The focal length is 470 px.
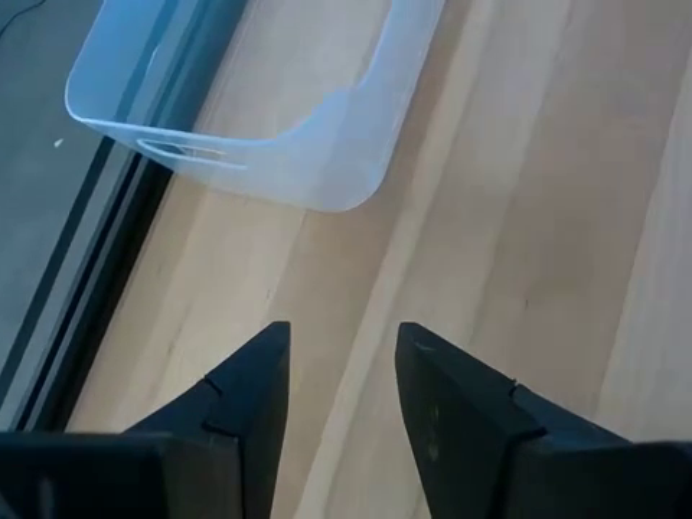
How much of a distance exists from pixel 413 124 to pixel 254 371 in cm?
18.6

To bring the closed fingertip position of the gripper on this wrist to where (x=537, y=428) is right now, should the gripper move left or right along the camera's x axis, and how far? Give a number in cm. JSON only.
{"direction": "right", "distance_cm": 2.4}

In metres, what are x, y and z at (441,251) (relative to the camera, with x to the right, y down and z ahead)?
(0.042, -0.004, 0.212)

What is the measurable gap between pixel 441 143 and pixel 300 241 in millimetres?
83

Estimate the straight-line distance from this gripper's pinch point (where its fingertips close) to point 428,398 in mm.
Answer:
29

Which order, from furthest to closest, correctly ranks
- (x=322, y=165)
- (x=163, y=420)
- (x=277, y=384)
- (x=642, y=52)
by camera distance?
(x=642, y=52)
(x=322, y=165)
(x=277, y=384)
(x=163, y=420)

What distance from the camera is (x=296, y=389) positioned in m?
0.214

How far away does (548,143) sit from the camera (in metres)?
0.211

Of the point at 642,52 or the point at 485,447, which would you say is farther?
the point at 642,52

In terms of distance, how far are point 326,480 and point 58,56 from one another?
2.377m

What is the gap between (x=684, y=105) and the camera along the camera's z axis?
197 millimetres

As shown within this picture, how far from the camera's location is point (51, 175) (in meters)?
1.727

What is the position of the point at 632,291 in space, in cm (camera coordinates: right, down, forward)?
(10.7, 1.2, 18.4)

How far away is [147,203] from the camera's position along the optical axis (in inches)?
10.66

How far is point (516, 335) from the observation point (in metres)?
0.192

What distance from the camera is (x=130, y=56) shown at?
23.7cm

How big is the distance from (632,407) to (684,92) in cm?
12.6

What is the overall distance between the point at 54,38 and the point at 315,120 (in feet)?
8.073

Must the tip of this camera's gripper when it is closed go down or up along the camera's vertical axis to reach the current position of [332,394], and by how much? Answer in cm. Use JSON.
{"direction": "down", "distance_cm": 4.0}

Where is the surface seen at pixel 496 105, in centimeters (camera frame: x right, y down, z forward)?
(6.9, -7.1, 22.3)

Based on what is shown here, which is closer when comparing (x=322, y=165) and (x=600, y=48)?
(x=322, y=165)

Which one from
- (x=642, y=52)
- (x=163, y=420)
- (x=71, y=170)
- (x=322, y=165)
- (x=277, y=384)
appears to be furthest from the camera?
(x=71, y=170)

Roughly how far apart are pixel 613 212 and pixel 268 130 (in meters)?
0.174

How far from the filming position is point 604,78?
211 mm

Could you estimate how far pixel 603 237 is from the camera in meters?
0.192

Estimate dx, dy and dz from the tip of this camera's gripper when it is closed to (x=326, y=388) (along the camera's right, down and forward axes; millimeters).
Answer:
(-9, 38, 100)

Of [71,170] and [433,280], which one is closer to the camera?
[433,280]
